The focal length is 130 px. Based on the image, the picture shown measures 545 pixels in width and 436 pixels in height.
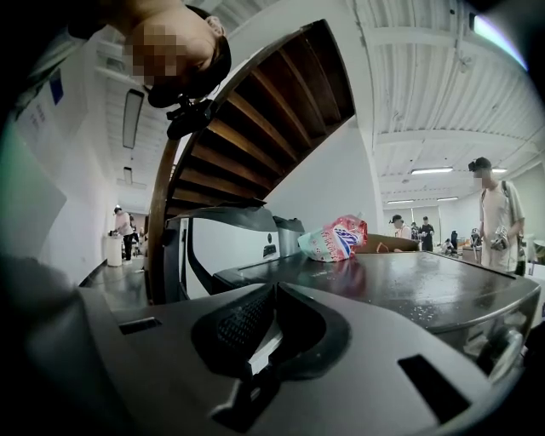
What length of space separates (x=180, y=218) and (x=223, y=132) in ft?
3.11

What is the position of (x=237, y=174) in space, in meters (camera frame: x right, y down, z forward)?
(-0.494, -0.525, 1.549)

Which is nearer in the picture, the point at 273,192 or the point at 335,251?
the point at 335,251

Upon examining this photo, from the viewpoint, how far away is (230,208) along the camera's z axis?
2.093ft

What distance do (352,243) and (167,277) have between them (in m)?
1.04

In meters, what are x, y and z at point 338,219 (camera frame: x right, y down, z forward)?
(0.256, 0.015, 0.501)

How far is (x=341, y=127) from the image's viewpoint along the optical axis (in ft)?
5.34

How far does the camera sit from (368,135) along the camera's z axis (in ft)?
5.68

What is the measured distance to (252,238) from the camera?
608 mm

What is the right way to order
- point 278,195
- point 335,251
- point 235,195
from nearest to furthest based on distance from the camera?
point 335,251, point 235,195, point 278,195

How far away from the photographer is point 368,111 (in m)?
1.26

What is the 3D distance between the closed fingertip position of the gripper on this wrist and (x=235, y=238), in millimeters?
474

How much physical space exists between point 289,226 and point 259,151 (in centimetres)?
100.5

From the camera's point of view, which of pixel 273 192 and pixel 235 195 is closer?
pixel 235 195

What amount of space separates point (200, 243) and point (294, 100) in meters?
1.66

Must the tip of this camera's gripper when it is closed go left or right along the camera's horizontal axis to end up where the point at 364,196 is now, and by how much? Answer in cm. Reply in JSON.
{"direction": "right", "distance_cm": 112.6}

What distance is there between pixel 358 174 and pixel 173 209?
2.54m

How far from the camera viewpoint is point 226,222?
21.82 inches

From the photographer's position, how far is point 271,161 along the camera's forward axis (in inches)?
68.10

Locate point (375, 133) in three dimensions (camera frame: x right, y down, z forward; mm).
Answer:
(1714, -1419, 1660)

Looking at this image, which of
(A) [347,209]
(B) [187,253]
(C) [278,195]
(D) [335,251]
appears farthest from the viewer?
(C) [278,195]

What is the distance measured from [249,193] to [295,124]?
121.0cm

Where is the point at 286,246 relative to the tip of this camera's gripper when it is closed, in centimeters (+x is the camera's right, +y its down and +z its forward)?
(10.7, 24.7, 112.0)

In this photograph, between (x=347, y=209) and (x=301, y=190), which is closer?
(x=347, y=209)

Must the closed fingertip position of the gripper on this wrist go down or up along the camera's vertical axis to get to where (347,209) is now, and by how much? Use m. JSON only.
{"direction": "up", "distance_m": 0.127}

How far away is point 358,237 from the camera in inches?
18.52

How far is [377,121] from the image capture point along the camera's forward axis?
139.4 centimetres
